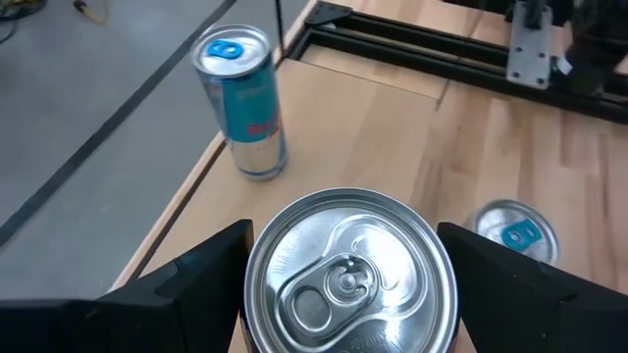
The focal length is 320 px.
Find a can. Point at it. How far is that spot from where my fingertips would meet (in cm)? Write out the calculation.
Where the fingertips would meet: pixel (346, 234), depth ≈ 11.0 cm
Can: pixel (230, 53), depth ≈ 20.9 cm
Ahead = object depth − fingertip depth = 20.9 − 11.0 = 9.9 cm
Right of the fingertips ≈ -6.7 cm
Down from the fingertips ≈ -10.2 cm
Total distance = √(ahead² + right² + down²) = √(9.9² + (-6.7)² + (-10.2)²) = 15.7 cm
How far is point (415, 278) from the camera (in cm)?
8.1
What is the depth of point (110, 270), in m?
1.137
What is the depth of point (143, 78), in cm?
161.7
